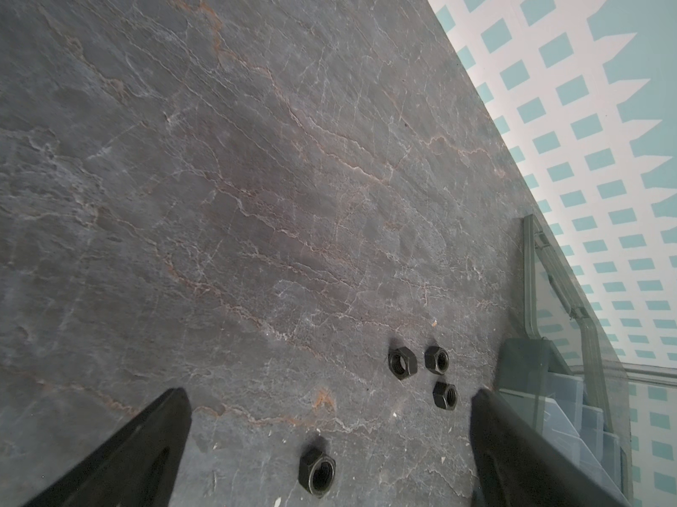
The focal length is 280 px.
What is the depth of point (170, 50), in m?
0.171
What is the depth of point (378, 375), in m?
0.228
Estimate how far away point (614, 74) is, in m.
0.370
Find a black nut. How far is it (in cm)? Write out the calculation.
Pixel: (316, 469)
Edges: (300, 461), (331, 483)
Apparent size = sqrt((331 - 300)^2 + (483 - 461)^2) = 38 px
Physical size ≈ 2.5 cm
Depth = focal length * physical size / apparent size = 280 * 2.5 / 38 = 18.4 cm
